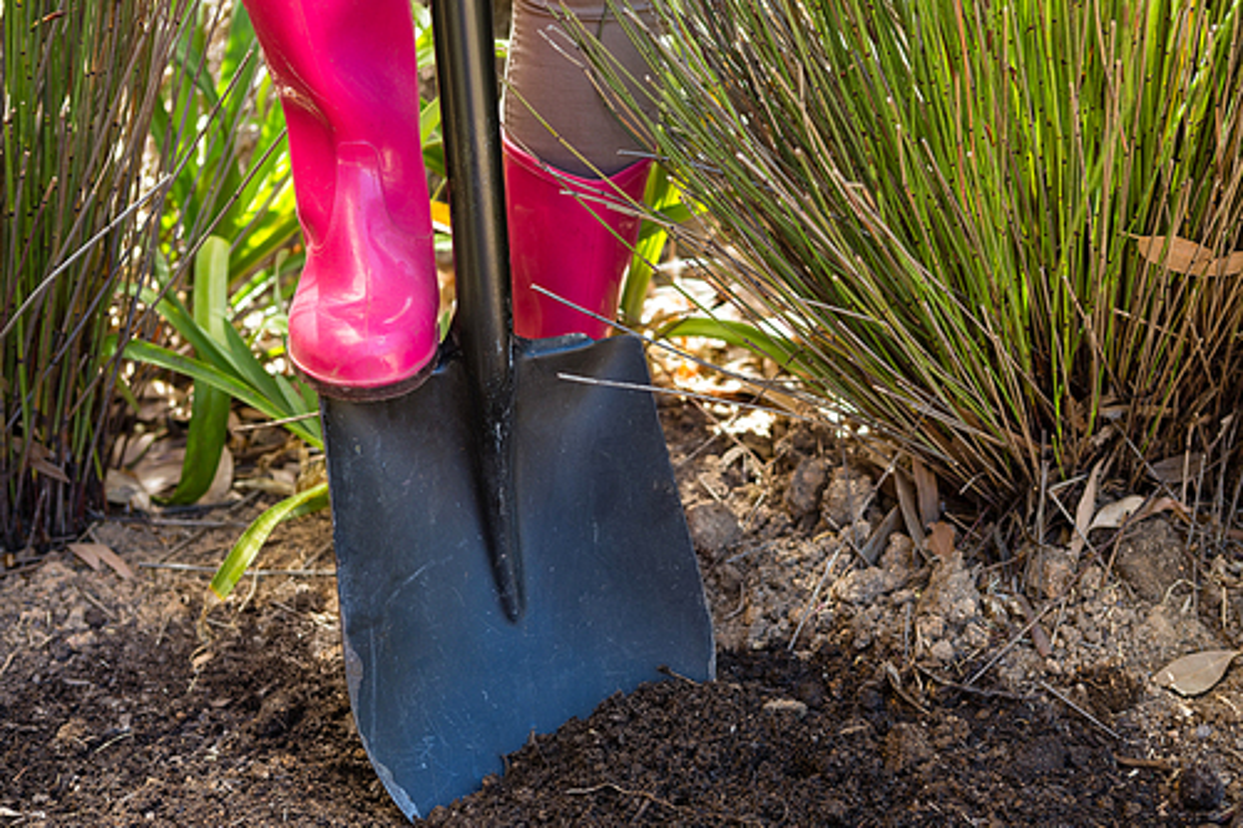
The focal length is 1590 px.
From the camera, how far is the metal shovel blade at pixel (568, 565) (inches)? Digits only.
44.9
Would a 4 inches slot accommodate the rock at pixel (1152, 560) widthwise? (yes/no)
yes
Before I do anything, I need to know how wide the green plant leaf at pixel (205, 391) is. (Unit: inches) Digits only.
1.2
Measure the width of the fallen leaf at pixel (1085, 510) from the image. (Unit: inches) Digits only.
0.5
Is the breadth of the pink rubber boot at pixel (568, 242) smaller than 2 inches? (yes/no)
no
How about the metal shovel blade at pixel (568, 565), does it exceed 6 inches across? (yes/no)
yes
Estimate depth: the green plant leaf at pixel (205, 391). (Unit: inches) Digits only.
53.0
